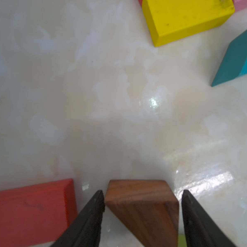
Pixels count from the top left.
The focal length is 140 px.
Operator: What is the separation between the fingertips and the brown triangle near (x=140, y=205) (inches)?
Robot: It's 0.7 inches.
